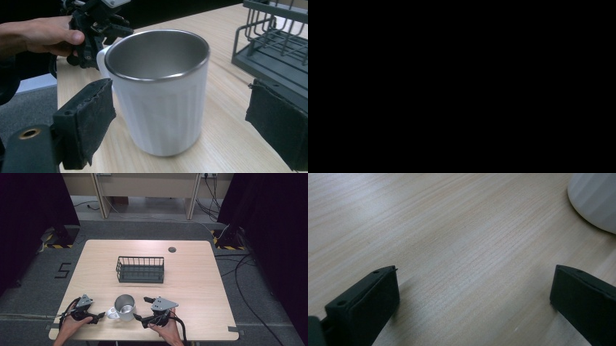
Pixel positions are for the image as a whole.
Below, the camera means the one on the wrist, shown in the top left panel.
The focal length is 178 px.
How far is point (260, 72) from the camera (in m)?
0.257
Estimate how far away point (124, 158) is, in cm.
18.7
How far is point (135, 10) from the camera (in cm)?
104.9
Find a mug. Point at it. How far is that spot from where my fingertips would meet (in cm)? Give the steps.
Where the fingertips would meet: pixel (178, 85), depth ~ 11.2 cm
Mug: pixel (161, 95), depth ~ 12.7 cm
Forward = object depth - fingertip depth = 12.7 - 11.2 = 1.5 cm
Right of the fingertips ~ -1.1 cm
Down from the fingertips ~ 0.8 cm
Total distance = sqrt(forward**2 + right**2 + down**2) = sqrt(1.5**2 + (-1.1)**2 + 0.8**2) = 2.0 cm
